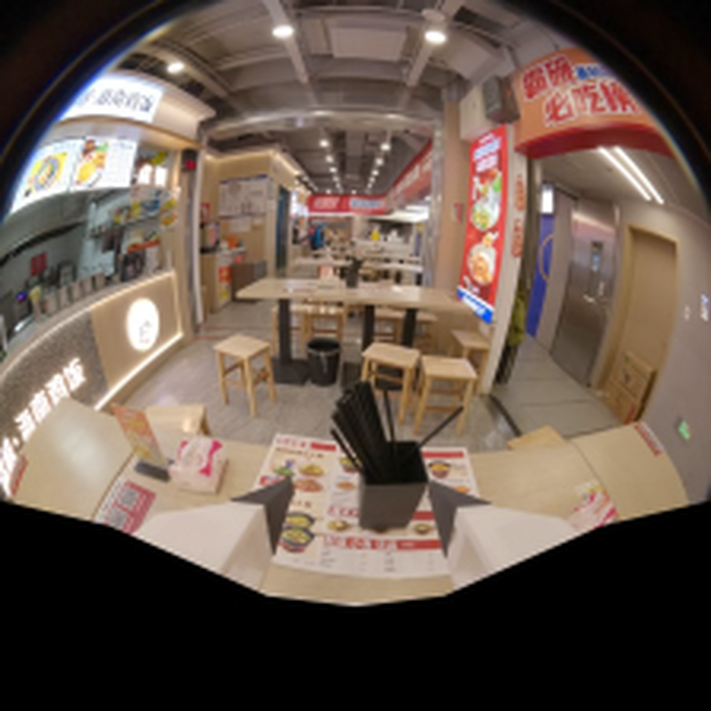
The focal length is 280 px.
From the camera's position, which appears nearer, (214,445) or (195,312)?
(214,445)

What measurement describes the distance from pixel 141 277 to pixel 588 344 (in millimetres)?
4776

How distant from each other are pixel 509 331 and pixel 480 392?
1.965 feet

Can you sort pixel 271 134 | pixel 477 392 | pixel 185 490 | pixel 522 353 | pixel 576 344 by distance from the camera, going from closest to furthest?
pixel 185 490 < pixel 477 392 < pixel 576 344 < pixel 522 353 < pixel 271 134

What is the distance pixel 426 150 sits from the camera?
344.4 cm

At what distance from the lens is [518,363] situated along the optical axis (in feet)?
9.690

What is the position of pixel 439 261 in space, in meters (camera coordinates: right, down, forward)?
(0.843, -0.962, 2.588)

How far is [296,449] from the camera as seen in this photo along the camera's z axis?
1.774ft

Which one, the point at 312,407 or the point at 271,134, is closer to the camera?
the point at 312,407

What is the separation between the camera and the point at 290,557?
1.068ft

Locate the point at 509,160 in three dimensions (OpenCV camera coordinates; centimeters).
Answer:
(113.3, -145.6, 138.9)

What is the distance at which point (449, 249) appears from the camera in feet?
8.308

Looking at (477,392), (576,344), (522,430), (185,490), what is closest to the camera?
(185,490)

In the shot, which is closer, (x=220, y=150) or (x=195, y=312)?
(x=195, y=312)

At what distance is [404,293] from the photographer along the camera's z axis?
201.1 centimetres

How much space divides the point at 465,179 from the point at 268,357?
2.494 meters

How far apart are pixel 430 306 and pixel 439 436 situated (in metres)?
0.882

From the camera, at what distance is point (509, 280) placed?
5.967ft

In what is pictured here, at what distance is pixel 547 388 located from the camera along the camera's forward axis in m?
2.434

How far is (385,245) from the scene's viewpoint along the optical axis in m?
6.050

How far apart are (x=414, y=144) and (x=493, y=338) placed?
4.151m

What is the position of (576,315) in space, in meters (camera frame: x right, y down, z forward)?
(2.839, -0.537, 2.691)

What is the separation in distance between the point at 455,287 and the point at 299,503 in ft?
8.982
